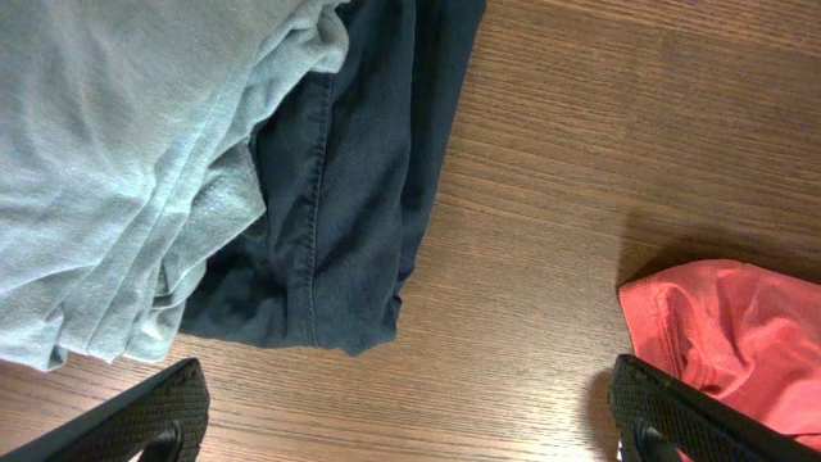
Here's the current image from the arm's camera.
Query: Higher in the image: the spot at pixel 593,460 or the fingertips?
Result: In the image, the fingertips appear higher than the spot at pixel 593,460.
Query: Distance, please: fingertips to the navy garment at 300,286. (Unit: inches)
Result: About 3.9in straight-line.
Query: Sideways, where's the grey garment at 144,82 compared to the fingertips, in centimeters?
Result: Roughly 7.7cm left.
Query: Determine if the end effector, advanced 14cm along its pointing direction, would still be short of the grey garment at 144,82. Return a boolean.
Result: False
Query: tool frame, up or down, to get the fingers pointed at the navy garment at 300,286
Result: You'd move down.
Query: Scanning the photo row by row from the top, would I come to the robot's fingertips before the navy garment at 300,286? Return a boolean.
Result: False.
